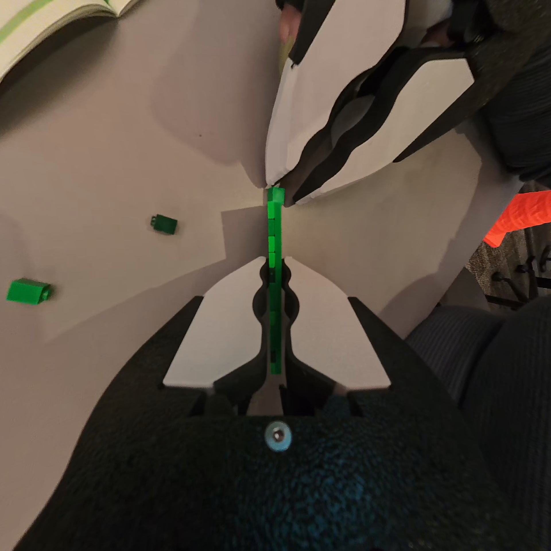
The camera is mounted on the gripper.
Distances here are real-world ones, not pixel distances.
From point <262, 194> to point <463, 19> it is 10.7 centimeters.
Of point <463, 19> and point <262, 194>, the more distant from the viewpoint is point <262, 194>.
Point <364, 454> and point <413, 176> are 21.9 centimeters apart.
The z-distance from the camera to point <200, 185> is 12.6 centimeters.
